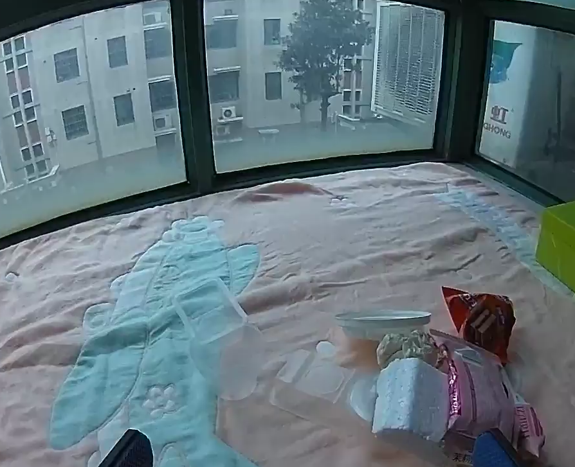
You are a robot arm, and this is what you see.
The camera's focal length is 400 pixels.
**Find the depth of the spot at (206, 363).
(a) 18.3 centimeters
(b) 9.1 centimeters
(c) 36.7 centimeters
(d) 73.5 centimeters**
c

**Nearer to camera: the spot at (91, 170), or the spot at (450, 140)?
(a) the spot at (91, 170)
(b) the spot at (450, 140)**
a

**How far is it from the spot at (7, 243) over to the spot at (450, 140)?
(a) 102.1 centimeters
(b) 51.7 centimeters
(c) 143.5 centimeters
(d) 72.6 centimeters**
a

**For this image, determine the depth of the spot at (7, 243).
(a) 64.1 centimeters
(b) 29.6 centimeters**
a

